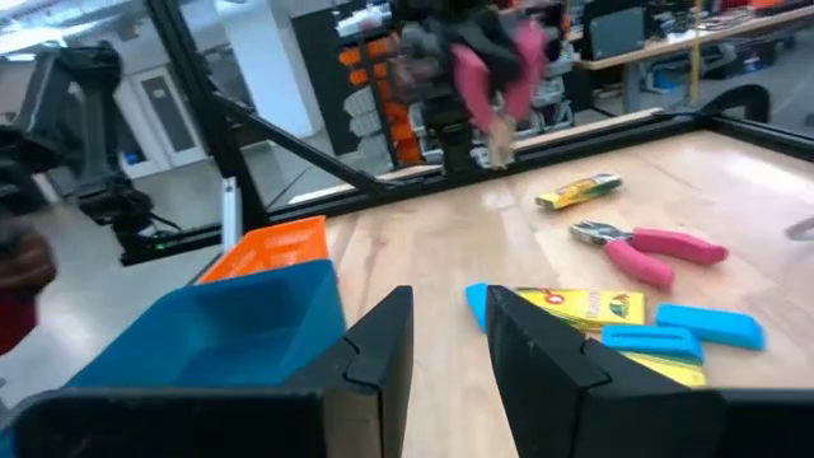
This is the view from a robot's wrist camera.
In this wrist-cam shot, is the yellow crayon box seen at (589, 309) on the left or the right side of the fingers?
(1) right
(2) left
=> 1
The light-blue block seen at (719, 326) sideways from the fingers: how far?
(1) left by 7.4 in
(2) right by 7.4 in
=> 2
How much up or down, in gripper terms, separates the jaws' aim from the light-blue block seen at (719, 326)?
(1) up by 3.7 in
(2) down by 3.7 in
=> 2
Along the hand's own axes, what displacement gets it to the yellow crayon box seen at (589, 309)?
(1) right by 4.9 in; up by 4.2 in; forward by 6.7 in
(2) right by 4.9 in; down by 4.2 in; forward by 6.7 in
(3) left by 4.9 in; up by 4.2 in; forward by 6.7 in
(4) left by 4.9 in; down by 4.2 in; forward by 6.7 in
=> 2
